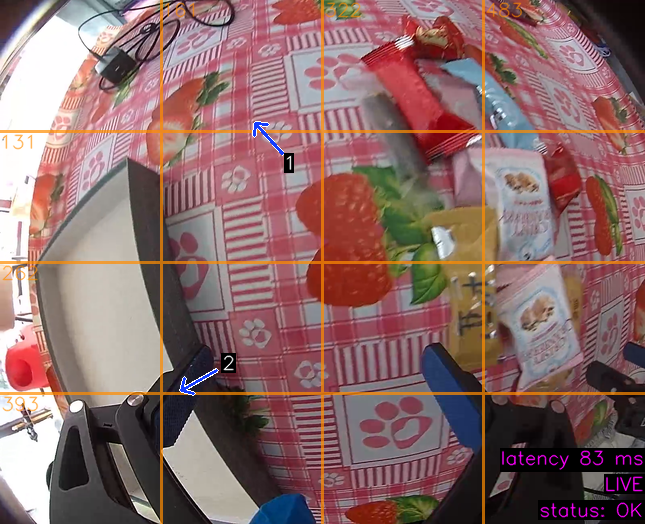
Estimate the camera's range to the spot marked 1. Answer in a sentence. The distance between the camera and the spot marked 1 comes out to 127 mm.
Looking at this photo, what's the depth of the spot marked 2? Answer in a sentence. Relative to the camera, the spot marked 2 sits at a depth of 71 mm.
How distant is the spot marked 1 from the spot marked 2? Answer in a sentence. A string stretched from the spot marked 2 to the spot marked 1 would measure 145 mm.
